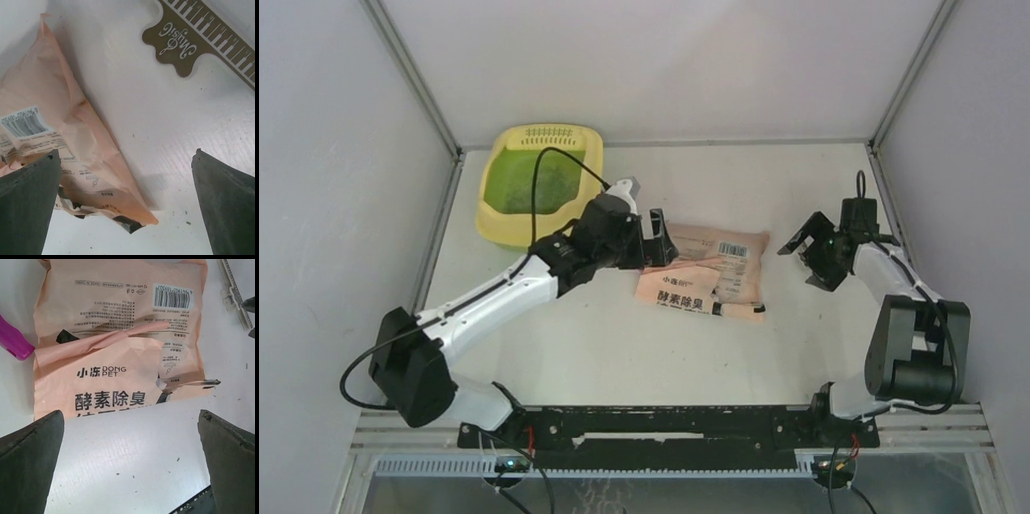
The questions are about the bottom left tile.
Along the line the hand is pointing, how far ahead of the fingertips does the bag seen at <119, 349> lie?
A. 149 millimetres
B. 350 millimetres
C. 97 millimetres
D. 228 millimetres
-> A.
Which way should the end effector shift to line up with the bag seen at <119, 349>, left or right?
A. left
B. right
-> A.
